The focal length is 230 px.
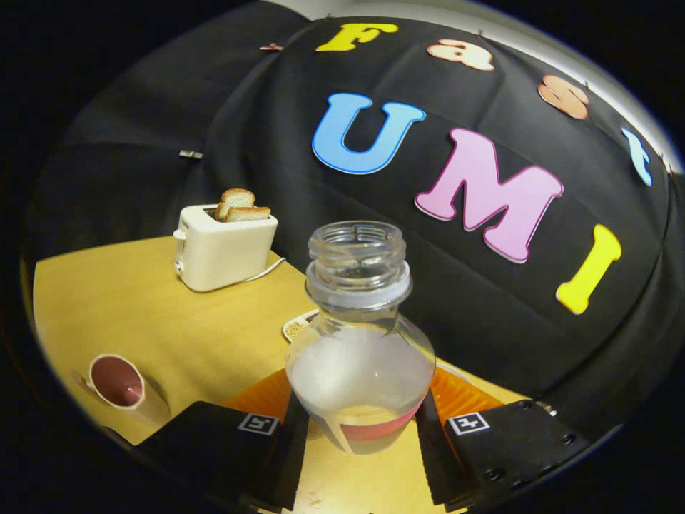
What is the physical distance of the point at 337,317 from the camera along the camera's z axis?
78mm

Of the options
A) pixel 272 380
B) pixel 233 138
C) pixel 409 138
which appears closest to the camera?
pixel 272 380

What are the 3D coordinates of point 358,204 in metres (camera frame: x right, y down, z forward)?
(0.042, -0.167, 0.634)

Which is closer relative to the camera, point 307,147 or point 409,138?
point 409,138

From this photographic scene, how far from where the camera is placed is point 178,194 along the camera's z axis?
2.781 ft

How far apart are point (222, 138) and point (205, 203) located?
34.0 centimetres

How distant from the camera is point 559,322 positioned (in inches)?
17.29

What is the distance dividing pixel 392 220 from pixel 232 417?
0.596 metres

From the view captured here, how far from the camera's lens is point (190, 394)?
0.679 feet

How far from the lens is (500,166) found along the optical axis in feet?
1.523

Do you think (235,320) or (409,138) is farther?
(409,138)

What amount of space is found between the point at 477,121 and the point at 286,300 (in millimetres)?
738

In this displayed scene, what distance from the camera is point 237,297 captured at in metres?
0.463

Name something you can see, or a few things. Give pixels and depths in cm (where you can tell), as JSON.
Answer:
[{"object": "pink-lined cup", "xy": [118, 383]}, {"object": "yellow table", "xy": [145, 313]}, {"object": "orange ribbed coaster", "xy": [457, 394], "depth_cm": 8.4}, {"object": "small dish", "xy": [297, 325]}, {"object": "cream toaster", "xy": [222, 249], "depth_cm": 40.9}]

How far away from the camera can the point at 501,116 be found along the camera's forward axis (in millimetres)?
425

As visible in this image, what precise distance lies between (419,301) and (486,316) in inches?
8.01

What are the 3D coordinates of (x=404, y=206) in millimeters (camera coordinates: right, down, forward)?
(159, -153, 585)

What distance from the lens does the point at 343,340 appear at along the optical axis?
0.269 feet
